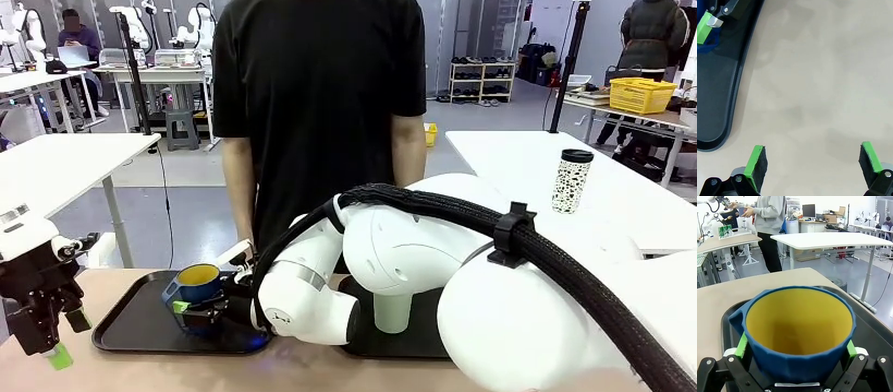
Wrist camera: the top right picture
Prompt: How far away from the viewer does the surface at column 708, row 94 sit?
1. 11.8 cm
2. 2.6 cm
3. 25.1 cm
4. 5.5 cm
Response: 3

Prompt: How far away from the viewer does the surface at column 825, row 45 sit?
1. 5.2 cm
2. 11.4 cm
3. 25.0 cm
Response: 3

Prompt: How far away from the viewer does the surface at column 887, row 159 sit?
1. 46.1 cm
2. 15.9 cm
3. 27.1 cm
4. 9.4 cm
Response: 3

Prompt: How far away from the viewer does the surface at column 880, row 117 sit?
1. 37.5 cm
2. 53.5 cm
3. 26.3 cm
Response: 3

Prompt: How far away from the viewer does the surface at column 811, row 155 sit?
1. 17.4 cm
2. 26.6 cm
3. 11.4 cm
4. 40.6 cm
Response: 2

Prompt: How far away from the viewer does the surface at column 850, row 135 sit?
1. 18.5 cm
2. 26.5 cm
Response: 2

